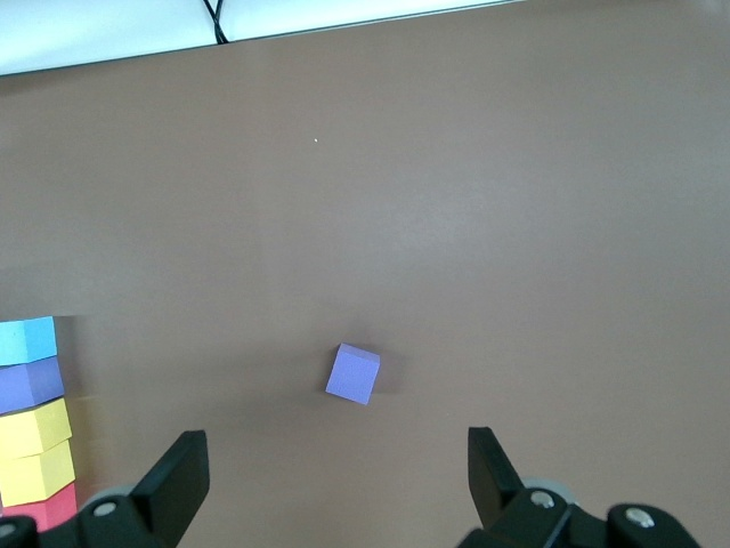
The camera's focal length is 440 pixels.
<question>Let's figure out how wide the purple block located at (356, 368) is. (Unit: cm)</question>
<answer>5.9</answer>
<question>The light blue block located at (26, 339) is how far from the purple block located at (356, 368) in cm?</question>
<answer>46.1</answer>
